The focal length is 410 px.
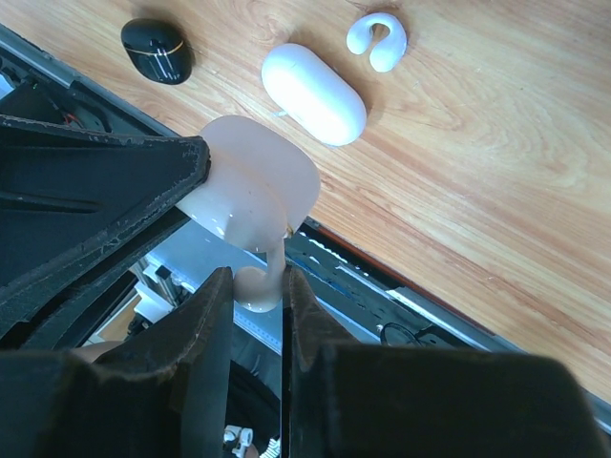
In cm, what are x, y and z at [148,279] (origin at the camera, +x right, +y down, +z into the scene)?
(-39.3, 12.6, 99.5)

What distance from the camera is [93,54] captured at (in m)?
0.36

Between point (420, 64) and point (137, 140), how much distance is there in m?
0.14

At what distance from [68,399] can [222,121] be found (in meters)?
0.12

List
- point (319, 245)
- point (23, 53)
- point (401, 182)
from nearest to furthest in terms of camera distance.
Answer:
point (401, 182) < point (319, 245) < point (23, 53)

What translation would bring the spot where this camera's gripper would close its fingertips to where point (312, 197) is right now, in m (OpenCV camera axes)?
(0.022, -0.029, 0.004)

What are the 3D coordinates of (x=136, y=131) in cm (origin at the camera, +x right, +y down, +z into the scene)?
(-18.5, -10.7, 43.1)

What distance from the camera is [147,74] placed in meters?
0.29

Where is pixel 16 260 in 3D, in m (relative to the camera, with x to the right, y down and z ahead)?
(-0.087, 0.009, 0.115)

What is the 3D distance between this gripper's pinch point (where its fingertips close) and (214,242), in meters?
0.43

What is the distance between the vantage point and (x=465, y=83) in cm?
19.4

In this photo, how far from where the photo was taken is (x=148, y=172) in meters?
0.12

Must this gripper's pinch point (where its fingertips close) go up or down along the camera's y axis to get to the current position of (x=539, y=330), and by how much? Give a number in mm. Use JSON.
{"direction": "down", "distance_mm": 56}

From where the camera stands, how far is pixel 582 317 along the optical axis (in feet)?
0.90

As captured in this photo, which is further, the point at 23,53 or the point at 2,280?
the point at 23,53

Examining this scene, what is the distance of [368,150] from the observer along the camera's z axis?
26.3cm

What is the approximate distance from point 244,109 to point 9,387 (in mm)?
288

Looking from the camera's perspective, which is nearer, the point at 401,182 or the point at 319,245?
the point at 401,182

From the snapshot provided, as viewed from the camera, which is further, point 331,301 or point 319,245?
point 331,301

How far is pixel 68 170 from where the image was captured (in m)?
0.12

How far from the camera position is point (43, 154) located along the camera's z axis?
0.400ft

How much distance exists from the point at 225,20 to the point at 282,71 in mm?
59

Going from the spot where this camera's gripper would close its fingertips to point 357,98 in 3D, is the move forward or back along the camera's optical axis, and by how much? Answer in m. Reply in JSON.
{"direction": "forward", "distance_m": 0.073}

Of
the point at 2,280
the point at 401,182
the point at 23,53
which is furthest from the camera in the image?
the point at 23,53

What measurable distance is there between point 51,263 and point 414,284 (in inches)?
12.05

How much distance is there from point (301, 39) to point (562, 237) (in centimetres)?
17.8

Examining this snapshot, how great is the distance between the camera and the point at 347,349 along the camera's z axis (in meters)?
0.03
